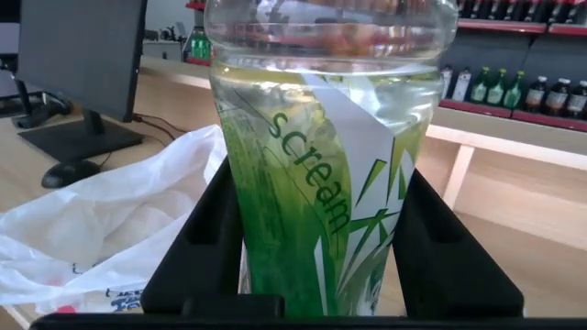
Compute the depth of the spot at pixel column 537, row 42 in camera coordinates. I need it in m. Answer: About 1.454m.
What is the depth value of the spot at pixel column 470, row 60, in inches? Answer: About 64.6in.
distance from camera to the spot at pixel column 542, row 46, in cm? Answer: About 144.9cm.
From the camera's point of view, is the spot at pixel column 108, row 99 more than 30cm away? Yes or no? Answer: Yes.
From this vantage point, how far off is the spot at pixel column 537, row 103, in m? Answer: About 1.351m.
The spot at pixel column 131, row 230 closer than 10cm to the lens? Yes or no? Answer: No.
